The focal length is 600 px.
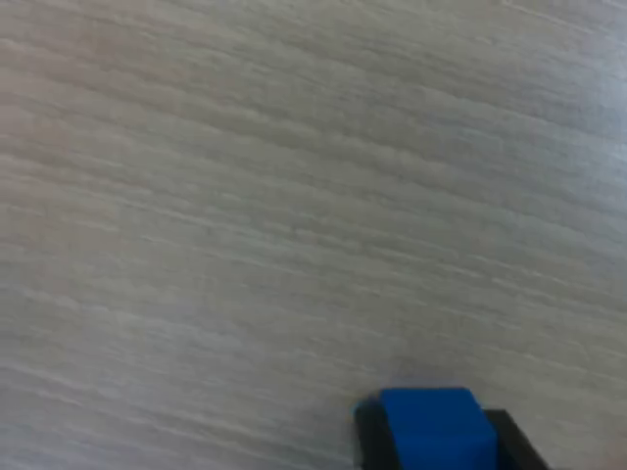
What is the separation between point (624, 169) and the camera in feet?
0.512

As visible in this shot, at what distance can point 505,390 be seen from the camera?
0.550 ft

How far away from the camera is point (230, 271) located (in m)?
0.159

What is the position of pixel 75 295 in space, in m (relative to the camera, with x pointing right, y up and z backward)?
(-0.063, -0.015, -0.159)

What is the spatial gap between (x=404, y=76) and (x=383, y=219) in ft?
0.120

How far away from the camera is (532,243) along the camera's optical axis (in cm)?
15.9

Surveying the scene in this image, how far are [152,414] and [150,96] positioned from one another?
0.086m

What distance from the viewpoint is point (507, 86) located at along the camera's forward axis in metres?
0.151

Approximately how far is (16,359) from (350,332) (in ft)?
0.296

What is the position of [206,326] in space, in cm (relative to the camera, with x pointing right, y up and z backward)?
(-2.9, -2.4, -16.2)

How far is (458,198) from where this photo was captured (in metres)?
0.157

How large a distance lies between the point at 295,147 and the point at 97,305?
0.067 metres

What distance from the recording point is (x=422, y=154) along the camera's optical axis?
0.505 feet

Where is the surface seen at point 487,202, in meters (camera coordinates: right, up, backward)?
(0.046, 0.009, -0.157)

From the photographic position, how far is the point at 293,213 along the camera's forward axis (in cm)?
15.6

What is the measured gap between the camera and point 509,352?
0.543 feet

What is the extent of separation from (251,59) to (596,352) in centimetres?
12.1

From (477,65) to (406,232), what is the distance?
4.5 centimetres
